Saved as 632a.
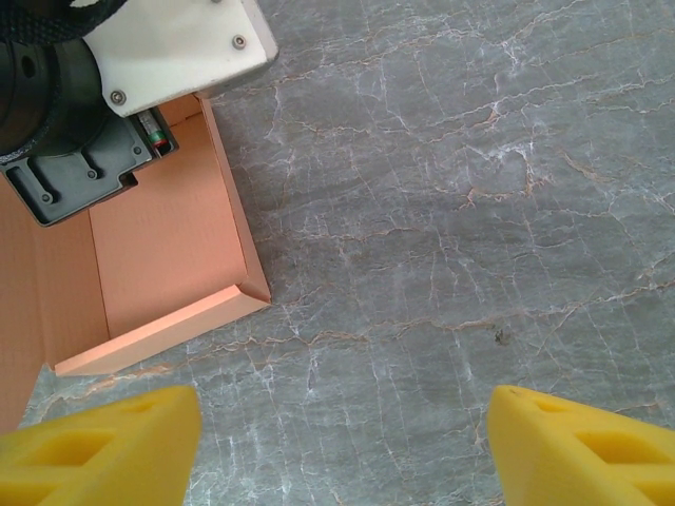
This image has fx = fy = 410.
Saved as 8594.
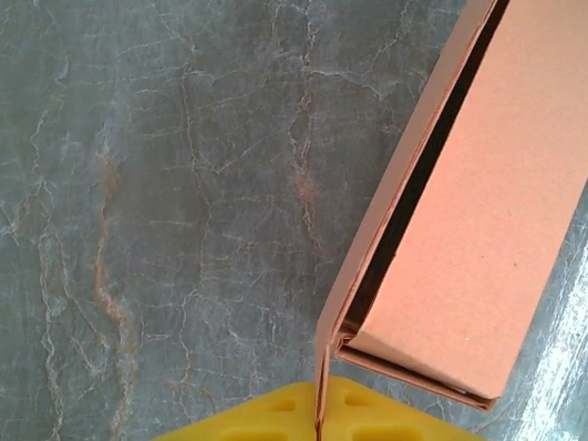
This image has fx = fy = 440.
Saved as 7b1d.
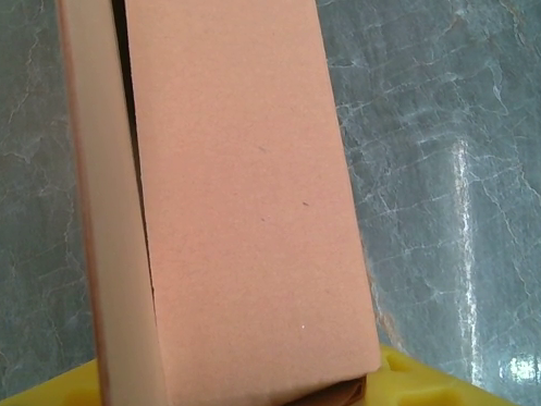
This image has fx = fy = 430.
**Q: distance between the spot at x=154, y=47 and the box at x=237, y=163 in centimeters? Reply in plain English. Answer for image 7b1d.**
The distance is about 2.6 cm.

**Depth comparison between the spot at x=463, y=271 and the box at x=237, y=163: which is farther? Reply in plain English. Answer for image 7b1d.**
I think the spot at x=463, y=271.

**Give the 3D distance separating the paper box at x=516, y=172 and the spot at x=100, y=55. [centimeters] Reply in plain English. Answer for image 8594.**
Roughly 21.8 cm.

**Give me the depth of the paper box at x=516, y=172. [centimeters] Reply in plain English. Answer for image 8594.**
10.7 cm from the camera.

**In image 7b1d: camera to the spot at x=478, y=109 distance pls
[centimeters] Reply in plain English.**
20.1 cm.

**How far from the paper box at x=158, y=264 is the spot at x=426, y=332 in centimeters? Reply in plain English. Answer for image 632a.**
16.2 cm

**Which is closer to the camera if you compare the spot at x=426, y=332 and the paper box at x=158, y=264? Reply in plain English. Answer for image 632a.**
The spot at x=426, y=332 is closest.

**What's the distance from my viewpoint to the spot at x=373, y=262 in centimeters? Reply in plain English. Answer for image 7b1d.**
Estimated at 18.5 cm.

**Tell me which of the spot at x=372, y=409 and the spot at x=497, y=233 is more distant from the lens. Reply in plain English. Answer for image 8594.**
The spot at x=497, y=233 sits farther back.

